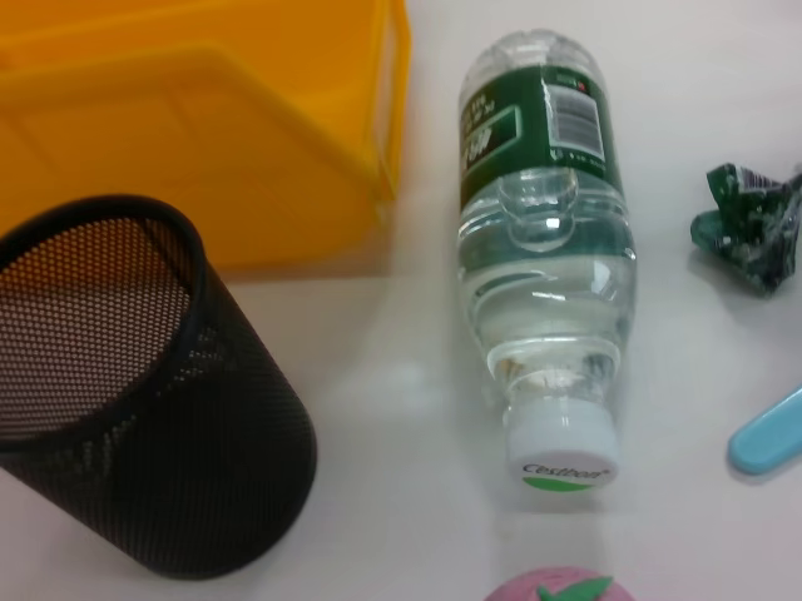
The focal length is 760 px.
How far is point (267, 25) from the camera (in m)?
0.367
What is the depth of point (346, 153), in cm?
26.9
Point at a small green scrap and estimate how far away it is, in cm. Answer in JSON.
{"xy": [753, 231], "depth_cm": 27.3}
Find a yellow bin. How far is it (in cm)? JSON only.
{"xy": [252, 113], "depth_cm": 25.6}
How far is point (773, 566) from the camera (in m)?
0.226
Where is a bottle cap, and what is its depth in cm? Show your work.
Location: (560, 438)
Endpoints: (508, 446), (617, 443)
Size in pixels = sqrt((617 - 508)^2 + (446 - 443)^2) = 109 px
True size: about 3.1 cm
Depth = focal length * true size / size in pixels = 760 * 3.1 / 109 = 21.6 cm
